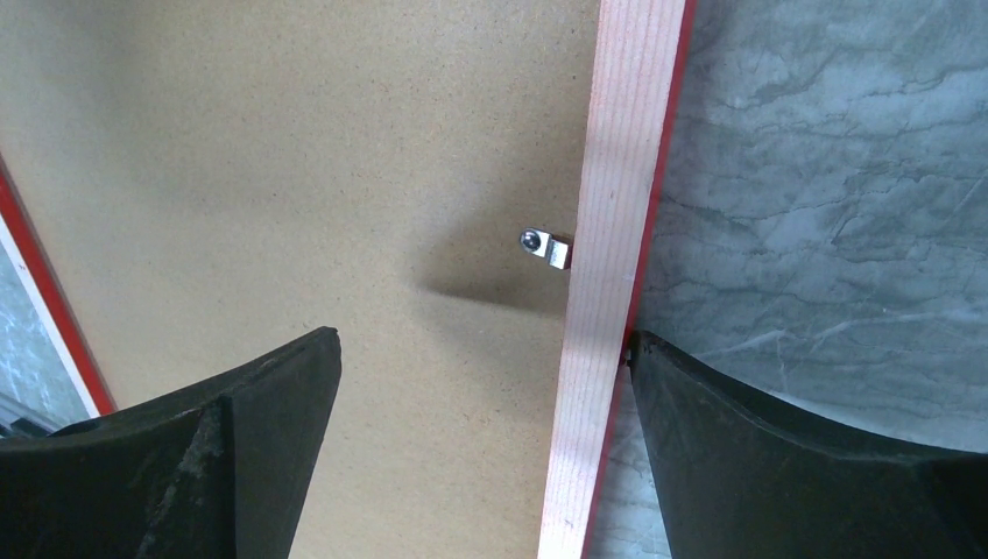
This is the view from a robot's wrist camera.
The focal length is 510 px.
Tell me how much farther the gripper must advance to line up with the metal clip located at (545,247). 1.8 cm
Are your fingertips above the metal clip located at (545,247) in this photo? no
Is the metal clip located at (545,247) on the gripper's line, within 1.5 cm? no
